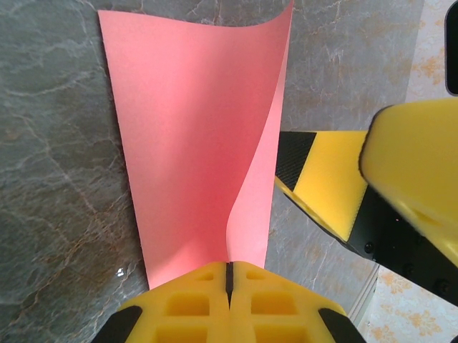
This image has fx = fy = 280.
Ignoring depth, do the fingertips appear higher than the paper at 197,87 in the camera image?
no

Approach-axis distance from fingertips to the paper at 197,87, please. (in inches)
1.3 inches

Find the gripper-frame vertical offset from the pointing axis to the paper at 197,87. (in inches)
up: 2.2 inches

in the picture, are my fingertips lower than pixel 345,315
no

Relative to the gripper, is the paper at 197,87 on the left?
yes

